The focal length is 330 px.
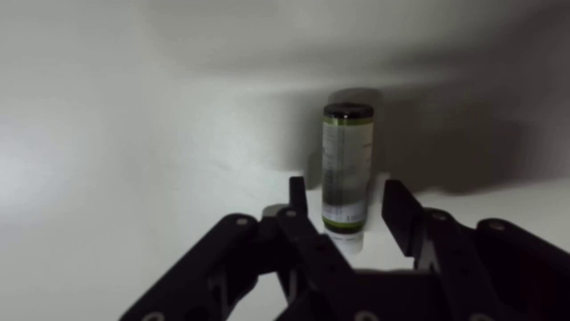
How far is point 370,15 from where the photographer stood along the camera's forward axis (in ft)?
0.496

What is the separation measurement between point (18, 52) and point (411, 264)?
0.852 feet

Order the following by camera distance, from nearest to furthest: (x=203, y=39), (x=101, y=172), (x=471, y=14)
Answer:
(x=471, y=14), (x=203, y=39), (x=101, y=172)

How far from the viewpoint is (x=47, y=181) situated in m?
0.217

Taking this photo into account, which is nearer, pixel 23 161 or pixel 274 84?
pixel 274 84

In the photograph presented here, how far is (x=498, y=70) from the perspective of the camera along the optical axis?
15.0cm

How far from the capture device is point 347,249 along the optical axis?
17.6 centimetres

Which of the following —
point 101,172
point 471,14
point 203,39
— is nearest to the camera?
point 471,14

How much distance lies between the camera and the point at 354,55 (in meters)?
0.158

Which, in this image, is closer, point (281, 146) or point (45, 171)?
point (281, 146)

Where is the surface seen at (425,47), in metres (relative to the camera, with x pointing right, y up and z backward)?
(0.064, 0.053, -0.152)

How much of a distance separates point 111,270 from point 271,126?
162 mm

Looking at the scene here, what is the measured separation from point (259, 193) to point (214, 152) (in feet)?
0.115

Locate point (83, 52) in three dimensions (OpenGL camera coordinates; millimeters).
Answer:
(-114, 61, -183)

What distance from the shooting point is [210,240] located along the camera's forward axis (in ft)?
0.351

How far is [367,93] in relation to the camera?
0.163m

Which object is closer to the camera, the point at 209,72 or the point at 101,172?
the point at 209,72

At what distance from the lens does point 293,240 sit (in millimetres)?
102

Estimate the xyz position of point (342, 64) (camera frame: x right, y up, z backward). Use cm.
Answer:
(2.7, 4.8, -16.1)

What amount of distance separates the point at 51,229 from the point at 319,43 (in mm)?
222

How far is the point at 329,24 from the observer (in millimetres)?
156

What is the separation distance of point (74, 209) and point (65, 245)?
3.3 cm

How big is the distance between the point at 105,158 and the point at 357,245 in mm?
161
